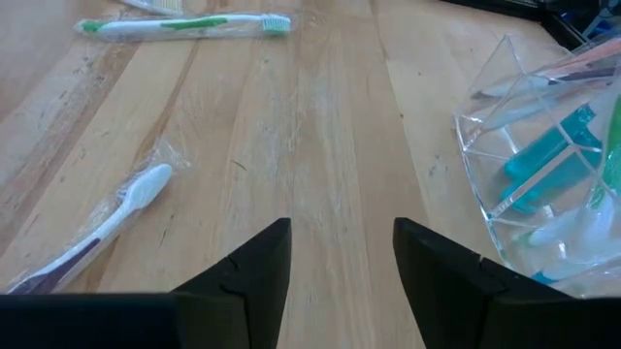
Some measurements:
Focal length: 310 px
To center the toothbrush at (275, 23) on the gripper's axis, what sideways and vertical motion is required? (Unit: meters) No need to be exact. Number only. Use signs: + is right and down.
[-0.05, -0.09]
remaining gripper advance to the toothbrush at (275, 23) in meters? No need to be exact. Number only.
0.26
